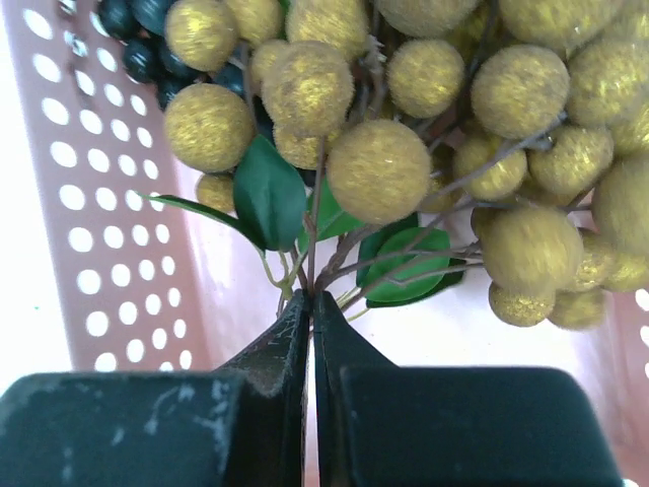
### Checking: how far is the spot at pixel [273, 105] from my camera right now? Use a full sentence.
The range from the camera to the spot at pixel [273, 105] is 4.0 inches.

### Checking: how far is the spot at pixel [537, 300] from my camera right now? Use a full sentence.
The range from the camera to the spot at pixel [537, 300] is 4.7 inches.

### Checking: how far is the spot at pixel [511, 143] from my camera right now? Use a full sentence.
The range from the camera to the spot at pixel [511, 143] is 4.2 inches.

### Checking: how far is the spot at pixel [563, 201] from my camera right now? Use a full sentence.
The range from the camera to the spot at pixel [563, 201] is 4.8 inches.

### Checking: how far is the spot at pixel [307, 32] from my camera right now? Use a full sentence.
The range from the camera to the spot at pixel [307, 32] is 4.5 inches.

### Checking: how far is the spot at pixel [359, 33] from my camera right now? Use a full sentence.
The range from the camera to the spot at pixel [359, 33] is 4.5 inches.

